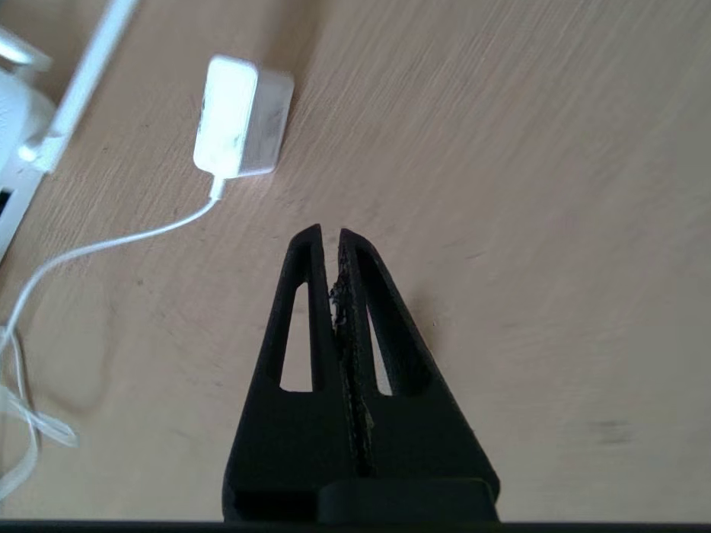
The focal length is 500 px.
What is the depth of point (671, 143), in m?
0.233
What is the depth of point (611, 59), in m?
0.248
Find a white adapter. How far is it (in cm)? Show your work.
Position in the image: (247, 92)
Edges: (229, 178), (253, 64)
Apparent size = √((253 − 229)² + (178 − 64)²) = 116 px
Actual size ≈ 5.6 cm
Depth = focal length × actual size / apparent size = 500 × 5.6 / 116 = 24.1 cm
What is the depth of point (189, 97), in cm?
33.4
